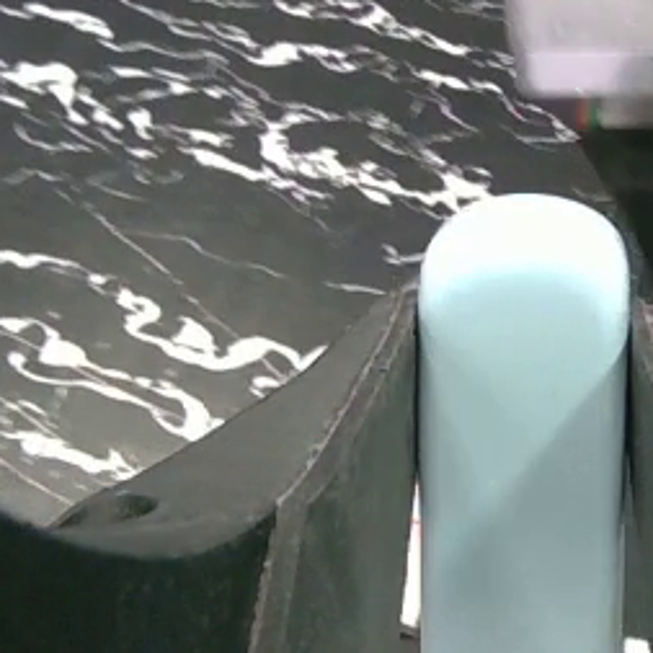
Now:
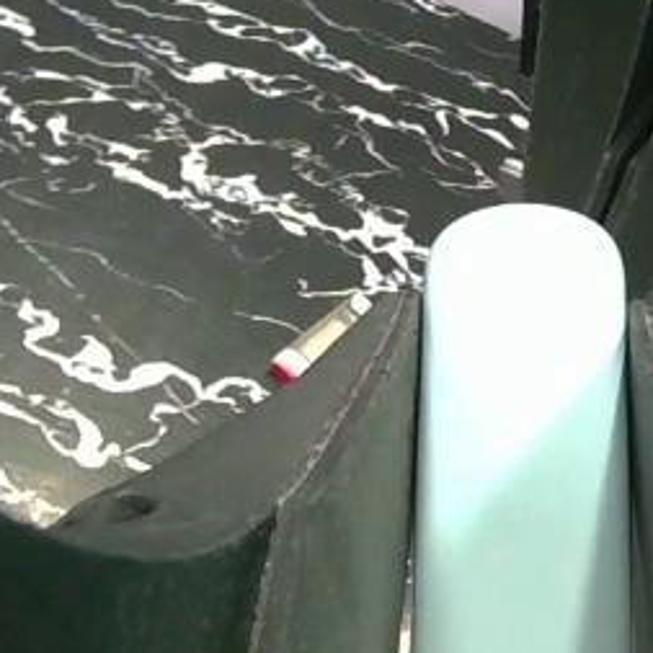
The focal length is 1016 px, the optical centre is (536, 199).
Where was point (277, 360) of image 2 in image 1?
hidden
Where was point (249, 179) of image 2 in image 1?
[329, 154]
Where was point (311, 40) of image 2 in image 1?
[378, 11]
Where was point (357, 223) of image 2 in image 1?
[440, 186]
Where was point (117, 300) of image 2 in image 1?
[211, 282]
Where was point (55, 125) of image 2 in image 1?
[139, 119]
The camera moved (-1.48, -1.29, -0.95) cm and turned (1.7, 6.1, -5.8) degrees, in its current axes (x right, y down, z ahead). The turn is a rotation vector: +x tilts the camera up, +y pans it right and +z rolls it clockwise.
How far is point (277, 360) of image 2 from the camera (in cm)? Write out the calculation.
Same point in image 1: hidden, so can't triangulate
Depth ≈ 53.2 cm
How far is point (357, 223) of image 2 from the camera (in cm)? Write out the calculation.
Same point in image 1: (440, 186)
Lens distortion: small
With the camera's turn undone = (440, 186) rotated by (-1.7, -6.1, 5.8) degrees = (330, 201)
Disparity in x = 330 - 357 = -27 px
Pixels from centre = 330 - 536 = -206 px
Depth = (focal length × move right - pixels from centre × move ahead) / disparity = (1016 × (-1.48) - (-206) × (-0.95)) / (-27) = (-1503.68 - 195.7) / (-27) = -1699.38 / (-27) = 62.9 cm
